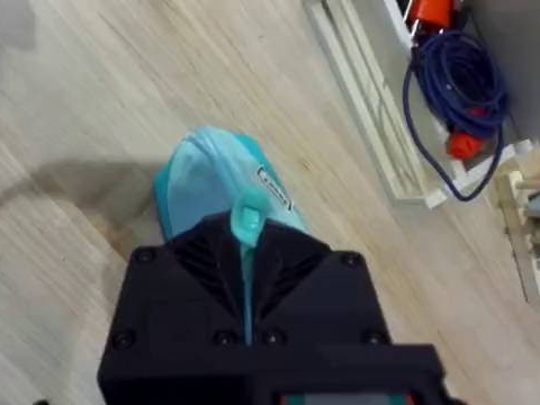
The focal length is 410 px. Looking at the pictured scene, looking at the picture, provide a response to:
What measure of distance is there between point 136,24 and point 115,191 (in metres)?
0.12

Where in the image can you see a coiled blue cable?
[453, 78]

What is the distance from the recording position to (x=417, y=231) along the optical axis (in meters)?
0.36

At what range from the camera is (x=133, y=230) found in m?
0.27

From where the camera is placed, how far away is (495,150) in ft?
1.09

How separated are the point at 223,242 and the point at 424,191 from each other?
0.644 feet

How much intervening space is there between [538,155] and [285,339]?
1.244 feet

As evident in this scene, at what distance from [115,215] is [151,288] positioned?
140 millimetres

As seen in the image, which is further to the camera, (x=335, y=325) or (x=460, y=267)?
(x=460, y=267)

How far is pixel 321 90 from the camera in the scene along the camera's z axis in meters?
0.32

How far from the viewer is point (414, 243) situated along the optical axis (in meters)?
0.36

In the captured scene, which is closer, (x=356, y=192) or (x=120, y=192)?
(x=120, y=192)

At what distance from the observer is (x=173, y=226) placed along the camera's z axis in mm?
254

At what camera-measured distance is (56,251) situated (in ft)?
0.84

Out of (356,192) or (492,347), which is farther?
(492,347)

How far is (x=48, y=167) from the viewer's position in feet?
0.83

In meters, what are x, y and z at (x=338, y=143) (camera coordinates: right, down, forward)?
(0.053, -0.047, 0.329)

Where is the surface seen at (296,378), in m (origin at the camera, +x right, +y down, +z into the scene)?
(0.007, 0.046, 0.109)

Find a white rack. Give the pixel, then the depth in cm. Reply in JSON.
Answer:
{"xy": [374, 124], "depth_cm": 33.2}
